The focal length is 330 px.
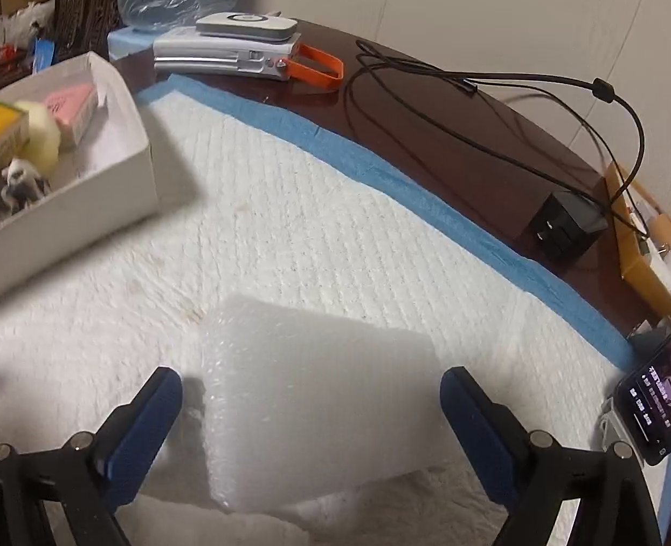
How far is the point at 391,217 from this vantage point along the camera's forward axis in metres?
0.193

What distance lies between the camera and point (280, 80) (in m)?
0.285

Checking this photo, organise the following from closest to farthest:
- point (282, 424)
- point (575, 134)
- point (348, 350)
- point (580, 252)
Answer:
point (282, 424)
point (348, 350)
point (580, 252)
point (575, 134)

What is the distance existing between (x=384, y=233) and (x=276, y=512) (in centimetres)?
14.7

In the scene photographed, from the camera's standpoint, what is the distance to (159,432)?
82mm

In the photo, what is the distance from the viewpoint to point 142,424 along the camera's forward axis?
0.071 meters

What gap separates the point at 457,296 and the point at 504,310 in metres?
0.032

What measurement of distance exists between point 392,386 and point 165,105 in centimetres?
26.8

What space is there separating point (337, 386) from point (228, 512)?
0.213 feet

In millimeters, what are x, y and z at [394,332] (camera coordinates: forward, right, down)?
(147, 27, 27)

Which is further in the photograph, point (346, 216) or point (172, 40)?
point (172, 40)

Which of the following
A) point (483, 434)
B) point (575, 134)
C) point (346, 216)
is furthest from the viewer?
point (575, 134)

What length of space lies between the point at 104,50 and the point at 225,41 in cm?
105.0

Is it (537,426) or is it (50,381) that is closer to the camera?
(50,381)

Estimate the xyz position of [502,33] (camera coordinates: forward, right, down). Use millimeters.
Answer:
(376, 275, -378)

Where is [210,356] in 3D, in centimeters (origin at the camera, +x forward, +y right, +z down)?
(12.2, -4.9, 3.3)

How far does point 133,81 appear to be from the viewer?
253 millimetres

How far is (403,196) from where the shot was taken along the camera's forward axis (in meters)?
0.206

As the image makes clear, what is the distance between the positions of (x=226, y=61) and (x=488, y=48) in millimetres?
417

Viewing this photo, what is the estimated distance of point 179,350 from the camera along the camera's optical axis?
12.1 cm

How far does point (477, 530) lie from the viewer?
3.83 inches

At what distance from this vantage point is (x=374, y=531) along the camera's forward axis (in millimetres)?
94

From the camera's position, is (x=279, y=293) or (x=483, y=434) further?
(x=279, y=293)
